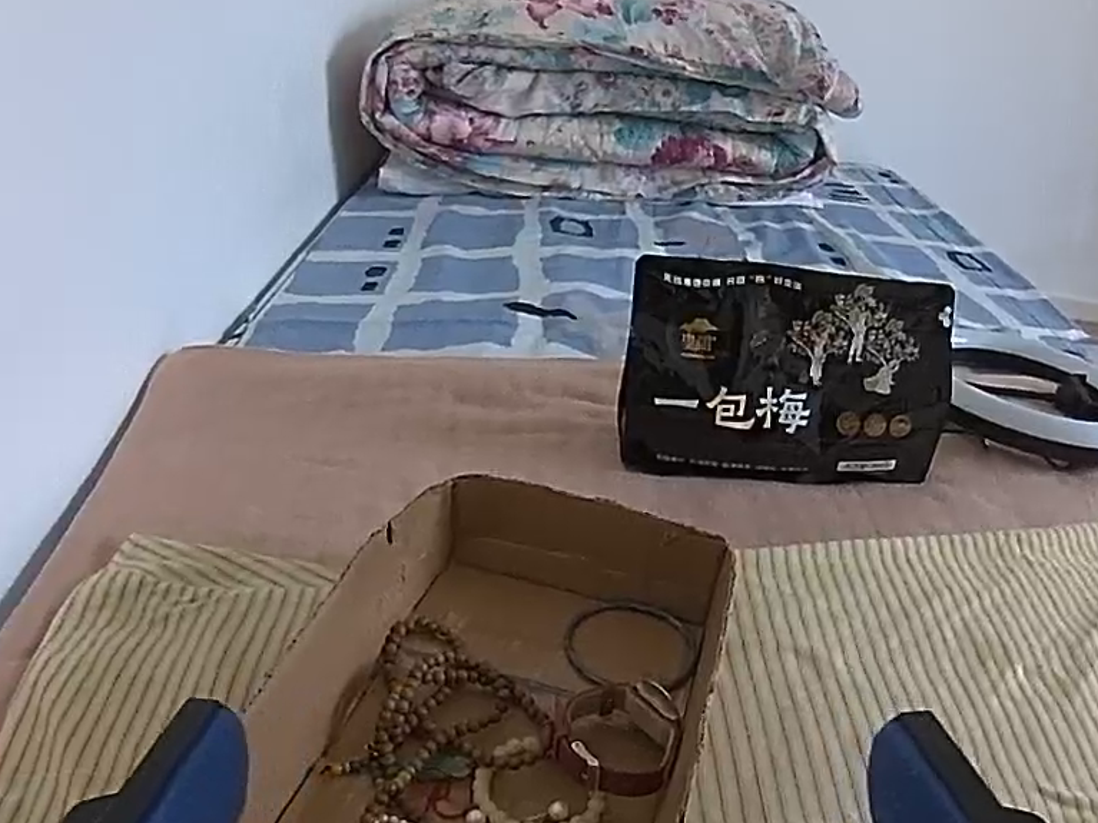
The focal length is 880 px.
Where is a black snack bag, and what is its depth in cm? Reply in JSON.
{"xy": [780, 392], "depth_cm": 59.4}
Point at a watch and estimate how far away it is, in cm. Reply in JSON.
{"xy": [633, 727], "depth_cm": 41.4}
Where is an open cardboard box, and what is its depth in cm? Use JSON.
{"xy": [689, 578], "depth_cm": 46.9}
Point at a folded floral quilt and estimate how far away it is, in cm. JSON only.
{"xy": [610, 92], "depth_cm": 120.4}
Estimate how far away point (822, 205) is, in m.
1.342
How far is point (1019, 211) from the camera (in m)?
1.736
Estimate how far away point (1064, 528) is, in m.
0.561
